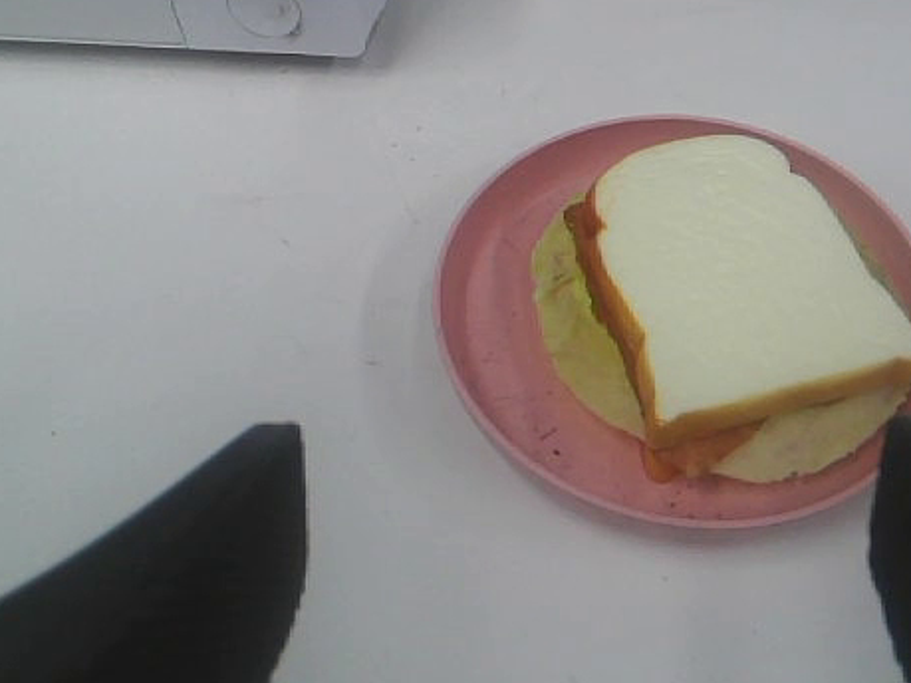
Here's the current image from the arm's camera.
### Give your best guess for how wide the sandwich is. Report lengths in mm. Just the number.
123

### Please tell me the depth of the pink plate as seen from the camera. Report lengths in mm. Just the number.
400

